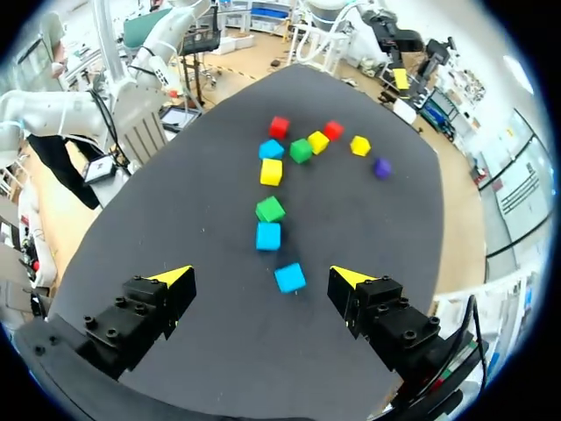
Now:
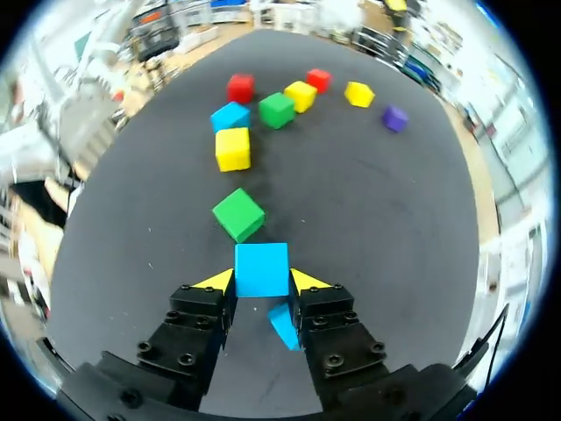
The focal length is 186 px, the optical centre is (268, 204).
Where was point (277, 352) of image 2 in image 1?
[275, 301]
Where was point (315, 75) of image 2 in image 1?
[331, 127]
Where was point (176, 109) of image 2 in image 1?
[229, 129]
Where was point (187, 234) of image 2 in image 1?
[233, 217]
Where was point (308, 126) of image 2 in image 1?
[319, 165]
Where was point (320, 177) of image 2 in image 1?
[319, 200]
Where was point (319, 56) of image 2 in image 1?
[339, 105]
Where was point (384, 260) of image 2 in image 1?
[351, 258]
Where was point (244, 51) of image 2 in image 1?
[283, 89]
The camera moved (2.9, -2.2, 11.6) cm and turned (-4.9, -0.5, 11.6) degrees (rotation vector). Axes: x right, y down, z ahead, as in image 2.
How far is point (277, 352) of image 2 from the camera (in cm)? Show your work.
Match in image 1: (275, 301)
Lens distortion: too large to triangulate
Depth ≈ 12.5 cm
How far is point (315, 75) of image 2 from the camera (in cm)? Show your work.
Match in image 1: (331, 127)
Lens distortion: too large to triangulate
Depth ≈ 22.8 cm
